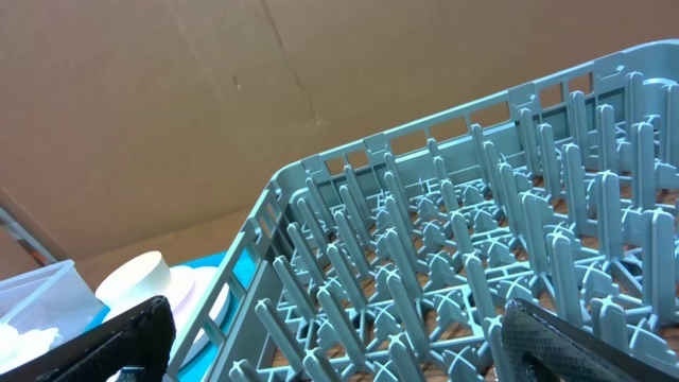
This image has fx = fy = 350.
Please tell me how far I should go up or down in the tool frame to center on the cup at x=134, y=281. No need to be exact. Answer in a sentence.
The up/down offset of the cup at x=134, y=281 from the tool axis, in the gripper's frame, is 18 cm down.
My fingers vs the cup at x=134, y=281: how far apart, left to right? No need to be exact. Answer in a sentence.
With respect to the gripper tips, the lateral displacement of the cup at x=134, y=281 is 22 cm left.
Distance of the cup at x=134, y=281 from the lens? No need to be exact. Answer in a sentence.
In this image, the depth of the cup at x=134, y=281 is roughly 38 cm.
